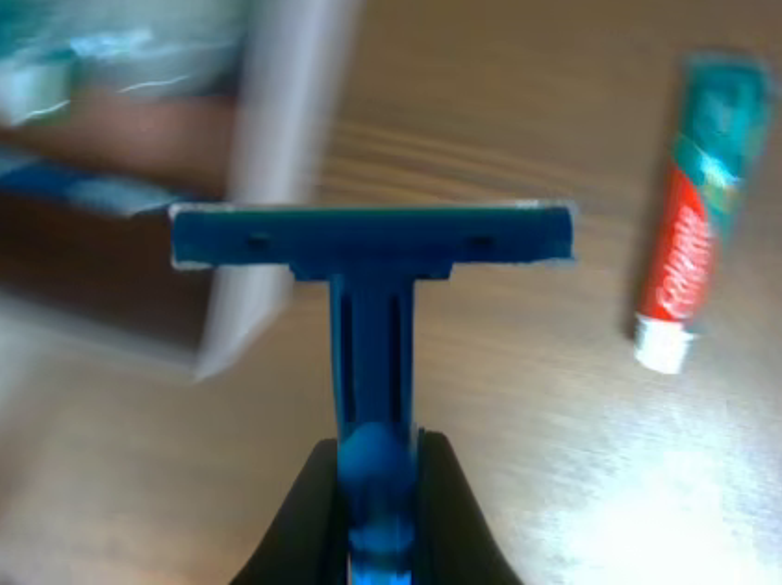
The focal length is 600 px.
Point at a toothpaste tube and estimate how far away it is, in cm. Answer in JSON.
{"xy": [727, 82], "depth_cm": 28.0}
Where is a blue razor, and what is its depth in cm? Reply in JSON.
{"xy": [369, 250], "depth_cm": 7.7}
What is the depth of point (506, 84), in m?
0.296
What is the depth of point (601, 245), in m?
0.305
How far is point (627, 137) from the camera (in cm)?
29.3
